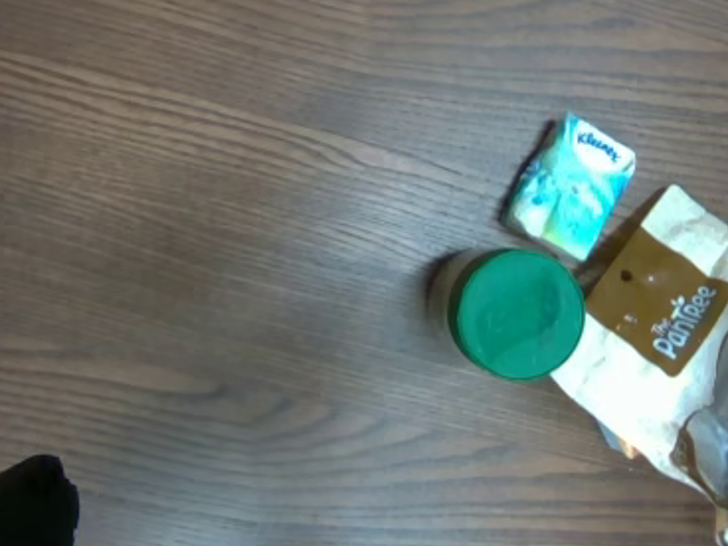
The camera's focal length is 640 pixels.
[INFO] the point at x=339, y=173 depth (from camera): 389 millimeters.
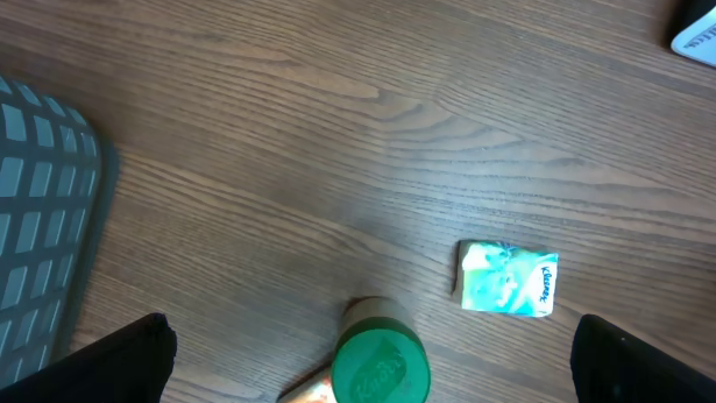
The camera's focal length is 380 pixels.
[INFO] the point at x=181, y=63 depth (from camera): 331 millimeters.
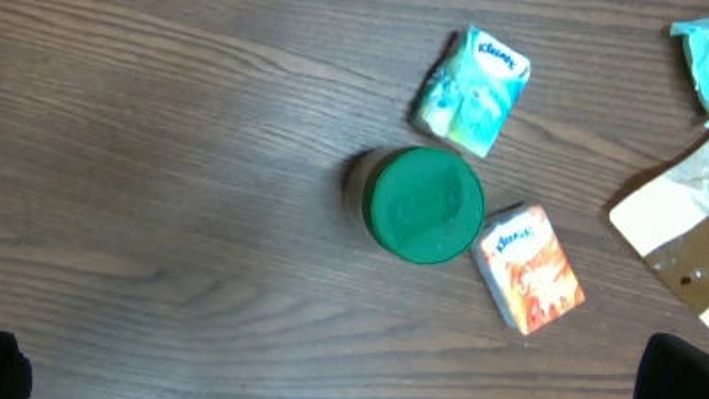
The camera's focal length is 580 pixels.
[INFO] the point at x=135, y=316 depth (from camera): 379 millimeters.
